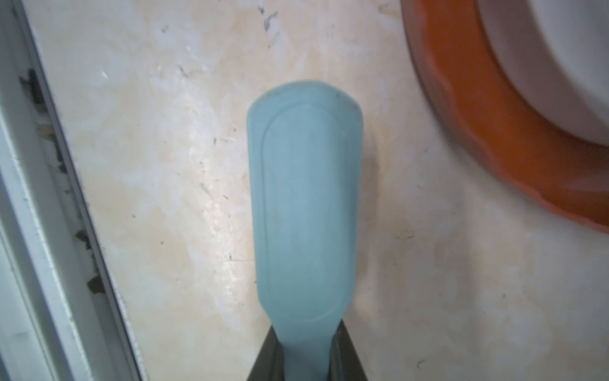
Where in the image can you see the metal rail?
[49,198]

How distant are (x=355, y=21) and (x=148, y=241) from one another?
13.1 cm

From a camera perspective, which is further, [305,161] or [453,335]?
[453,335]

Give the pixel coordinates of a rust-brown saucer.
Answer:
(478, 116)

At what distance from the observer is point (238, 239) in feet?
0.333

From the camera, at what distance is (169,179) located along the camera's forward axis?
99 mm

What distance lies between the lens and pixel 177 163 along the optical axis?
98 mm

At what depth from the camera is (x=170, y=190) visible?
3.91 inches

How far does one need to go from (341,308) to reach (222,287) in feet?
0.208

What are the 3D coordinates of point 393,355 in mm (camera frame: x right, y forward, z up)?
(47, 107, -73)

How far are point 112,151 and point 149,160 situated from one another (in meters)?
0.017

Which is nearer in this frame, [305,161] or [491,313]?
[305,161]

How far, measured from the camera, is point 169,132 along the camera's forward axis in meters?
0.096

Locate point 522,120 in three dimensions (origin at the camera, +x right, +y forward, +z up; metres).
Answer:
(0.092, 0.089, 0.031)

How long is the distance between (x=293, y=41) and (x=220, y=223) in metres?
0.082

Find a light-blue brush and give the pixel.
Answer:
[306,204]

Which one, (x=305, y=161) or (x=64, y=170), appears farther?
(x=64, y=170)

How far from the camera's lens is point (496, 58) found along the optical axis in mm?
85

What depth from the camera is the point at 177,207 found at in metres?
0.100

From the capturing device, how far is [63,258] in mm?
104
